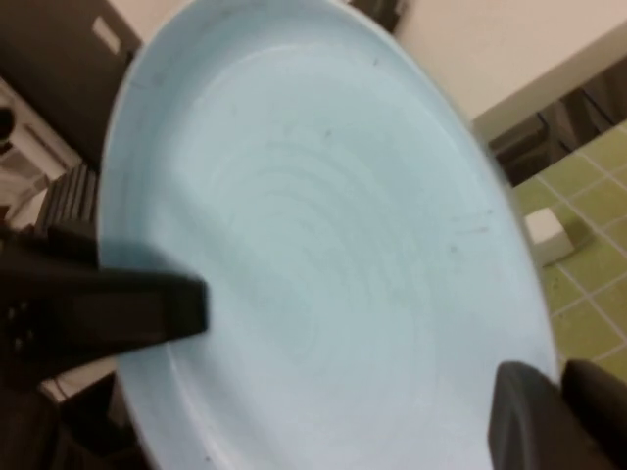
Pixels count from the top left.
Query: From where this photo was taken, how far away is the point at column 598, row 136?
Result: Depth: 58.6 cm.
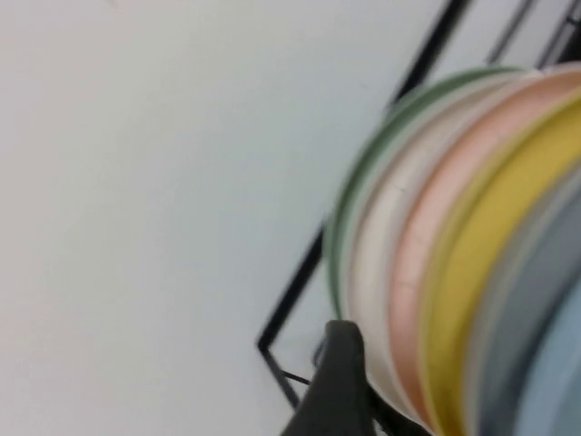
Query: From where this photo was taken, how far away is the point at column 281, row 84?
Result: Depth: 38.0 cm.
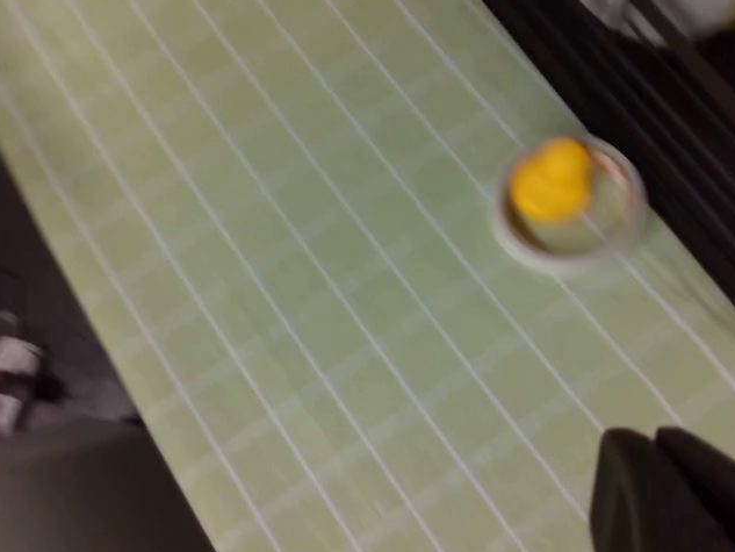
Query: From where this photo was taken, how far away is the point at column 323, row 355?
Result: Depth: 45.3 cm.
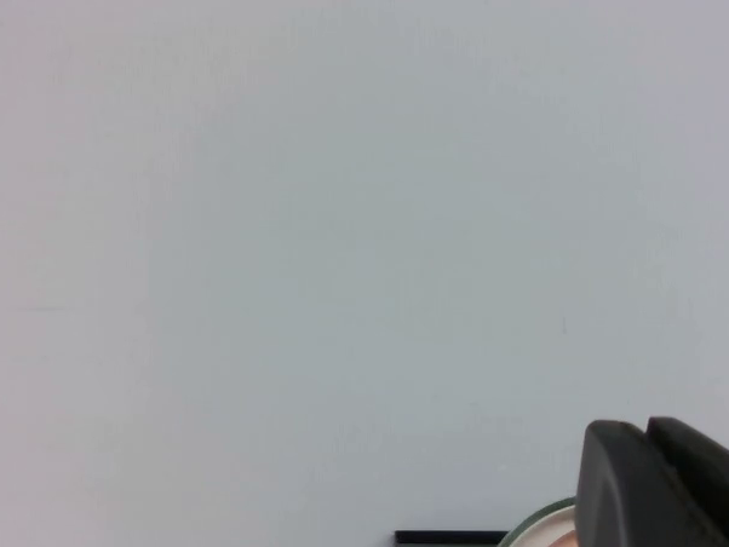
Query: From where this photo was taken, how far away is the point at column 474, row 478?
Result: Depth: 51.2 cm.
